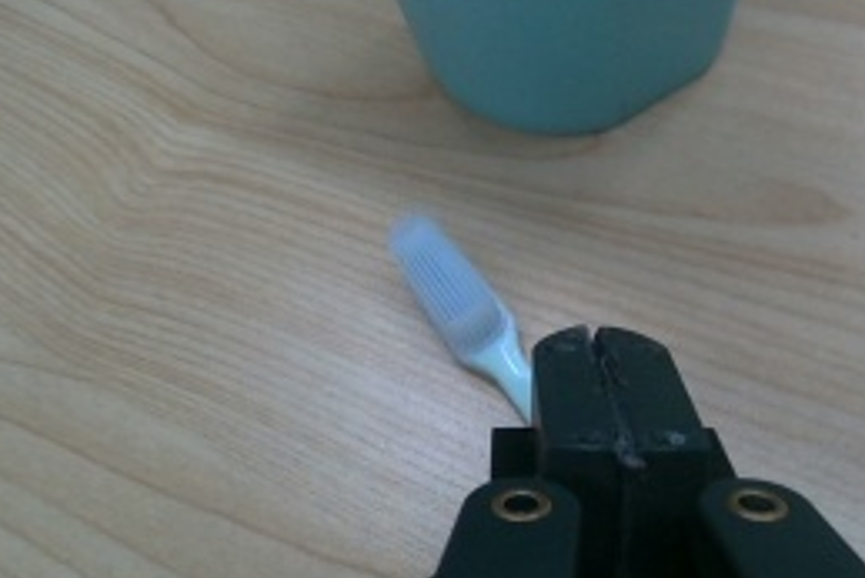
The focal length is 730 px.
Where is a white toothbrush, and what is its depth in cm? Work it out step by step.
Pixel: (459, 312)
Edges: (442, 336), (499, 295)
Size in pixels = √((499 − 442)² + (336 − 295)²) = 70 px
Actual size ≈ 1.3 cm
Distance = focal length × actual size / size in pixels = 730 × 1.3 / 70 = 13.6 cm
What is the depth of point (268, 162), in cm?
16.1
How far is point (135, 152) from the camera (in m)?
0.168
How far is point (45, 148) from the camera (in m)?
0.173
